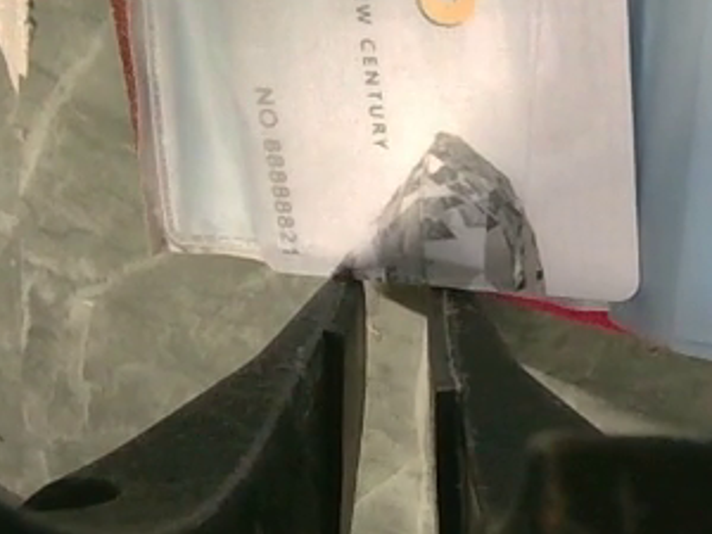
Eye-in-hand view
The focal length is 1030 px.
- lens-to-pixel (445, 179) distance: 132 millimeters.
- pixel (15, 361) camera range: 214 millimeters.
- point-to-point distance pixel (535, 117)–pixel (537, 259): 19 millimeters.
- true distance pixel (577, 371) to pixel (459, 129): 42 millimeters.
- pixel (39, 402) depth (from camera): 216 millimeters.
